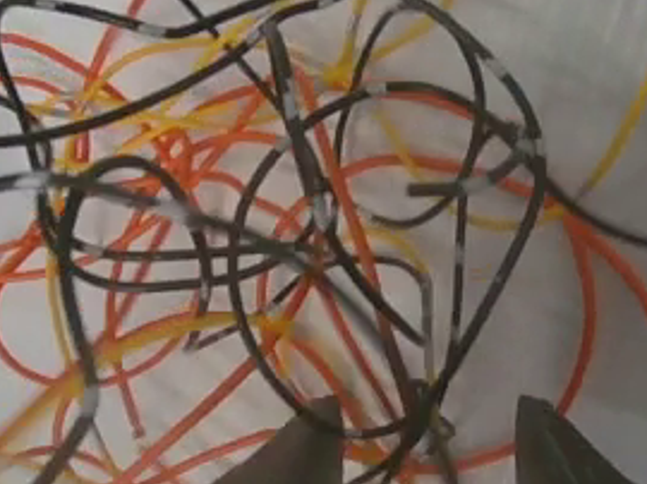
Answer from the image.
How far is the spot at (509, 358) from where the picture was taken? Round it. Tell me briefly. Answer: Close to 0.16 metres.
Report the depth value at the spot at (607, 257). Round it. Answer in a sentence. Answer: The camera is 0.15 metres from the spot at (607, 257).
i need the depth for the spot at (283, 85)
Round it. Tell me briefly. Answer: Maybe 0.18 metres.
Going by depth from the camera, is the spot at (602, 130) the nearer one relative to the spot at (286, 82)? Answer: yes
